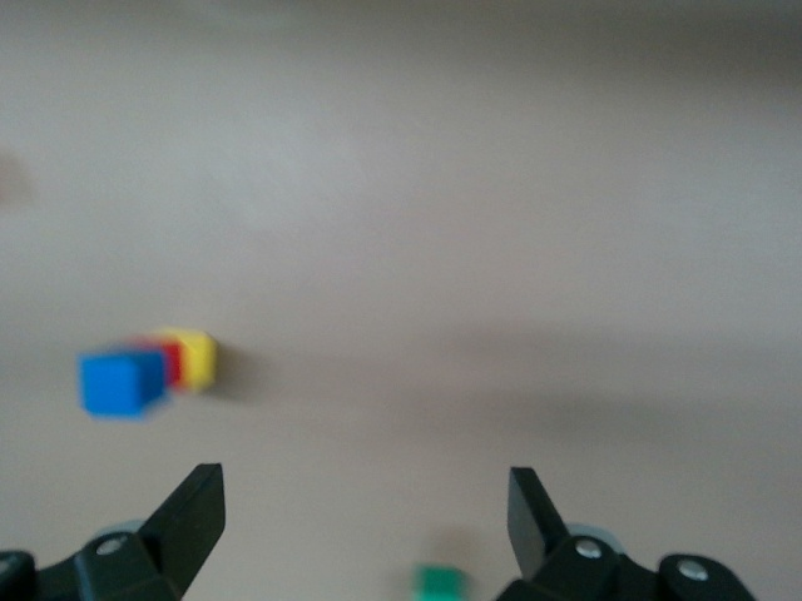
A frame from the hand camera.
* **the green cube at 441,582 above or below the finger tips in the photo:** below
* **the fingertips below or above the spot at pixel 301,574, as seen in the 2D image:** above
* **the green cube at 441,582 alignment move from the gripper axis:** right: 55 mm / down: 289 mm
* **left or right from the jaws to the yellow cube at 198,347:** left
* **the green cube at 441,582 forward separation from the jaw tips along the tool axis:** 333 mm
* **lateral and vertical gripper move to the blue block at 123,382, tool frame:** left: 226 mm / down: 37 mm
